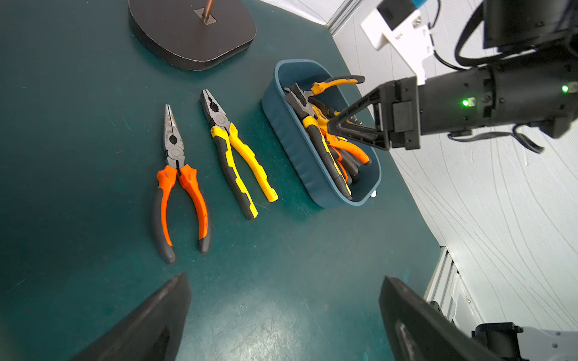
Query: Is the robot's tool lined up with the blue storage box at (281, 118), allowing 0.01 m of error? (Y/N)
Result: N.
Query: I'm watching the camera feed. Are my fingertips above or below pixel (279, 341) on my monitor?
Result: Above.
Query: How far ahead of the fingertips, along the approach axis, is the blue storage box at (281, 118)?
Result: Approx. 0.250 m.
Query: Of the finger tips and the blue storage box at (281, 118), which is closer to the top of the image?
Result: The blue storage box at (281, 118).
